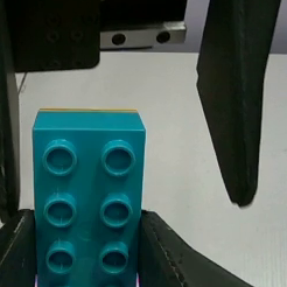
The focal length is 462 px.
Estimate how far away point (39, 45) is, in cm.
19.0
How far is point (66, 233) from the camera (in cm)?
13.7
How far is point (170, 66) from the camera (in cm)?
72.8
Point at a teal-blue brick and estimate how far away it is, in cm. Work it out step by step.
Position in the image: (81, 216)
Opposite edges: (35, 213), (140, 213)
Size in pixels = 140 - 35 = 105 px
Actual size ~ 3.1 cm
Distance = focal length * actual size / size in pixels = 462 * 3.1 / 105 = 13.6 cm
